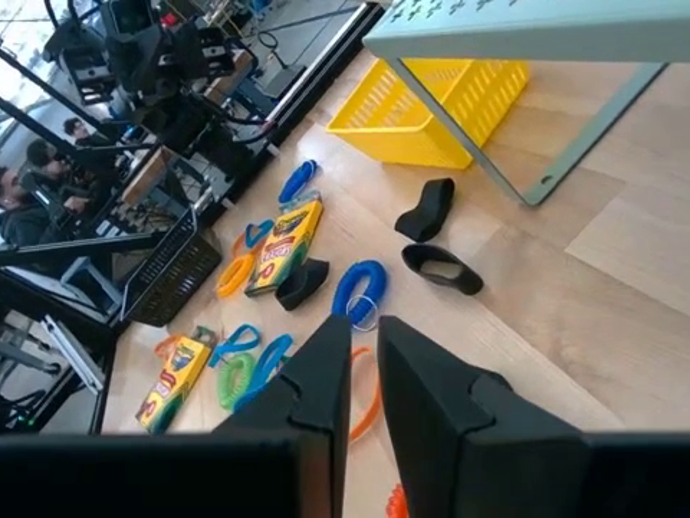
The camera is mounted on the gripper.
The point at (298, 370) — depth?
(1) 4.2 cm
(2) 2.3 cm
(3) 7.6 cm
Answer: 3
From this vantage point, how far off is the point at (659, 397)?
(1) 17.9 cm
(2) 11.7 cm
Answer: 1
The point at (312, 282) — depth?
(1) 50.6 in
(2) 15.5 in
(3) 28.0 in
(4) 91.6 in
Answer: 2
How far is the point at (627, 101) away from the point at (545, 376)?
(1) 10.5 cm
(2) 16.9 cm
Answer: 2
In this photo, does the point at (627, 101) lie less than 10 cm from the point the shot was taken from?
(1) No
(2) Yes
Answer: 1
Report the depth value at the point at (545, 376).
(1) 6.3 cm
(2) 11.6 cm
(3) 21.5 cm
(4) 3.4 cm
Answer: 3
